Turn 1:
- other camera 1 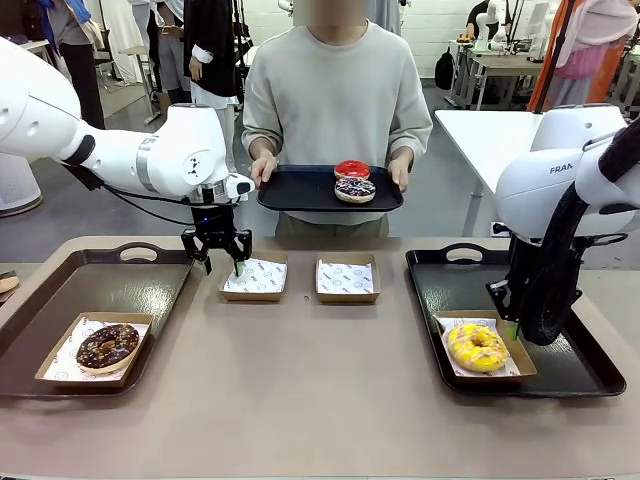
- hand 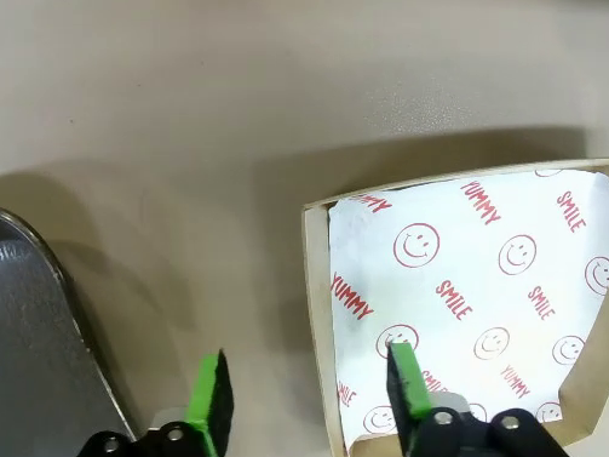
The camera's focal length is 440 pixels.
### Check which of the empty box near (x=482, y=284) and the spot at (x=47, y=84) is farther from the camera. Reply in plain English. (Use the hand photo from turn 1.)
The more distant is the empty box near (x=482, y=284).

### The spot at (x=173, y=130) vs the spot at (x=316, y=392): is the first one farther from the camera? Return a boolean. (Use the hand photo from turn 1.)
false

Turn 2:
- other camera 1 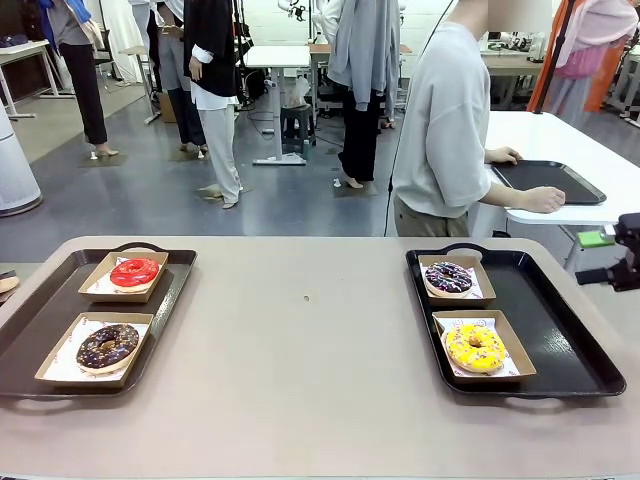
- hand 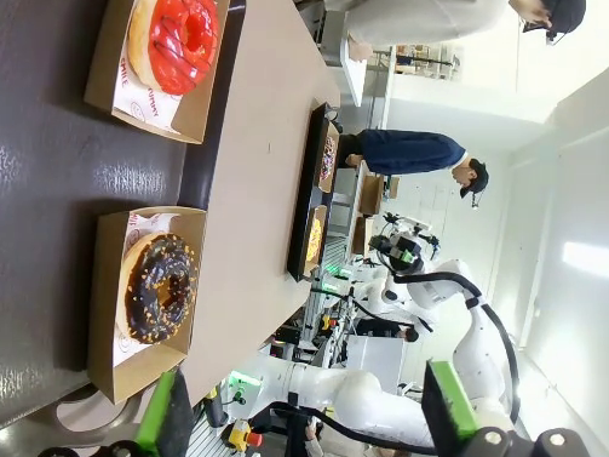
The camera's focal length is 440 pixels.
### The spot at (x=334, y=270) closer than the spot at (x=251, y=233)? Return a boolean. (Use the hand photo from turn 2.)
false

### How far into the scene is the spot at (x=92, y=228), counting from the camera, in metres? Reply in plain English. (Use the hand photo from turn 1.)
Estimated at 0.147m.

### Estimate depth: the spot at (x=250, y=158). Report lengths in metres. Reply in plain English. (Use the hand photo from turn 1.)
About 0.142m.

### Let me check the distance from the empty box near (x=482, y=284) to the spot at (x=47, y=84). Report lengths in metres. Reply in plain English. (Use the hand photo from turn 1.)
I get 0.179m.

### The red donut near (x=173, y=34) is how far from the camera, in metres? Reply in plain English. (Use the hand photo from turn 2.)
Somewhere near 0.278m.

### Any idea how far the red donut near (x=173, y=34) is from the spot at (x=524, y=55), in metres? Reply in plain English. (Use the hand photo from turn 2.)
My estimate is 4.445m.

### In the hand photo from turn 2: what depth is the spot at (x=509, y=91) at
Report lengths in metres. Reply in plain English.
Its depth is about 4.139m.

